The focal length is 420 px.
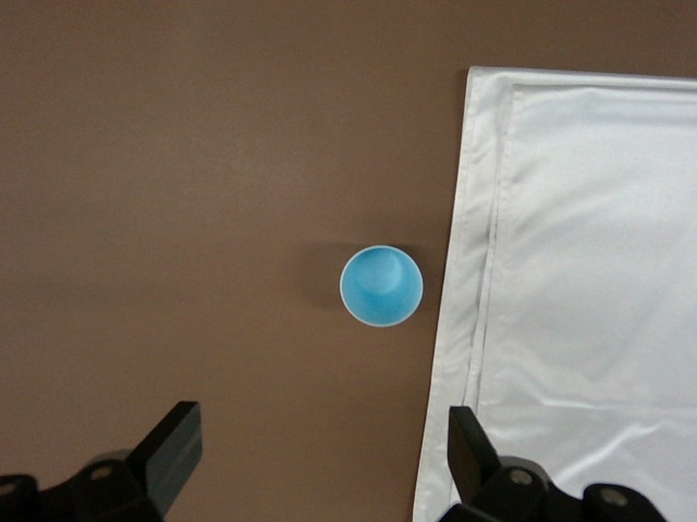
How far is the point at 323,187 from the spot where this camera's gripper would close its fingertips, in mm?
332

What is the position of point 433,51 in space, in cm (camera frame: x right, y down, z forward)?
(8.5, -22.3, 43.6)

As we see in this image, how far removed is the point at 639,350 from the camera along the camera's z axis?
1.567ft

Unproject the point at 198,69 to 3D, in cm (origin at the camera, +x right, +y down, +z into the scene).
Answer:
(-16.3, -20.9, 44.5)

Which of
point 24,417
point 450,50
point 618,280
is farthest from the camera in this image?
point 24,417

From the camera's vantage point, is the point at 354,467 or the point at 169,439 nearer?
the point at 169,439

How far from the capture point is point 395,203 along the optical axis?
0.462m

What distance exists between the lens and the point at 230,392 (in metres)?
0.500

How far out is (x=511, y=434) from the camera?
1.630ft

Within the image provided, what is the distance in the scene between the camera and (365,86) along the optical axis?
444 mm

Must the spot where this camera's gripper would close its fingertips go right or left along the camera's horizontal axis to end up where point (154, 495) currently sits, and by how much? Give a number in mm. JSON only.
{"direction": "left", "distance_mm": 45}

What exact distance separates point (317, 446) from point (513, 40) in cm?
50.3

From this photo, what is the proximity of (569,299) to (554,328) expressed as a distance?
0.037 meters

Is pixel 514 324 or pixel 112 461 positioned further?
pixel 514 324

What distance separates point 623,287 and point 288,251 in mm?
377

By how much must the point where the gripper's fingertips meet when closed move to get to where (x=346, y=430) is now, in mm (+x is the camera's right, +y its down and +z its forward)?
(4, 135, 340)

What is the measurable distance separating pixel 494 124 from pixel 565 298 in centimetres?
20.8

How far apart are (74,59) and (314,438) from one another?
0.501m

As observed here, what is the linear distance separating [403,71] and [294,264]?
238 millimetres

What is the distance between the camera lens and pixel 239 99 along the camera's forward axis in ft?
1.473

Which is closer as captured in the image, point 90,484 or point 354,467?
point 90,484

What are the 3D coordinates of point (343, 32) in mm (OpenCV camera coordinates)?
(-9, -243, 436)

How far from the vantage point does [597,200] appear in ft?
1.487

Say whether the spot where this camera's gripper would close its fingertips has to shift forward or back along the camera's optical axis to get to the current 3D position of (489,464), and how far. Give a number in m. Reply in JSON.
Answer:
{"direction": "back", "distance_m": 0.050}

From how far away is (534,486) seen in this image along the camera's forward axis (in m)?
0.101

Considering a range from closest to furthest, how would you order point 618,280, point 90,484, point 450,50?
point 90,484 < point 450,50 < point 618,280

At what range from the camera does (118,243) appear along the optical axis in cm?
47.6
